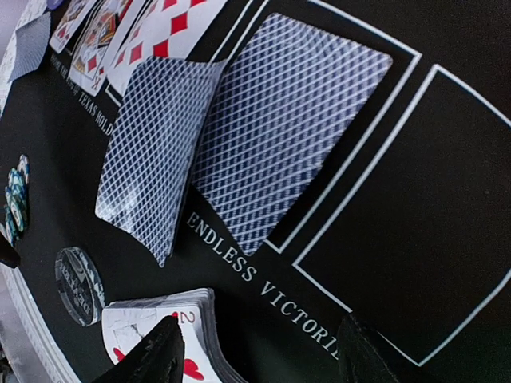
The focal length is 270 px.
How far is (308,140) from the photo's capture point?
0.299 feet

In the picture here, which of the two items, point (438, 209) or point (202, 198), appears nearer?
point (438, 209)

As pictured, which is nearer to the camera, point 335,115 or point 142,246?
point 335,115

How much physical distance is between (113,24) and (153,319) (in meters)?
0.18

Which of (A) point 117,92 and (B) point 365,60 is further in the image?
(A) point 117,92

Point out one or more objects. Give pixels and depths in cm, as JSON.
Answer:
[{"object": "tilted card", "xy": [151, 151], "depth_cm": 11.9}, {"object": "lattice-backed card", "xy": [292, 135], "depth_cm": 9.5}]

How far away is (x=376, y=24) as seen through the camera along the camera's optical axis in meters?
0.09

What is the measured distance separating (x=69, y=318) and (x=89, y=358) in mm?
39

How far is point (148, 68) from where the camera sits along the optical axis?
0.406 feet

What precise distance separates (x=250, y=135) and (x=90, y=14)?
7.77 inches

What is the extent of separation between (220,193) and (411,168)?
0.244 feet

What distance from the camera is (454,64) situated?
7.5 cm

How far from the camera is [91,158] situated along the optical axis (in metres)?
0.15

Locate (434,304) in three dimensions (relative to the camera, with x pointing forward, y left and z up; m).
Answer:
(0.080, -0.065, -0.042)

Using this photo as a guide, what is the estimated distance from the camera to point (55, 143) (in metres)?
0.18

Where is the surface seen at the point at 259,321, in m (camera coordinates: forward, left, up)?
(0.108, -0.001, -0.057)

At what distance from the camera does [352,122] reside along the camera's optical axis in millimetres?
92

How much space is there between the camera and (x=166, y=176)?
113 mm
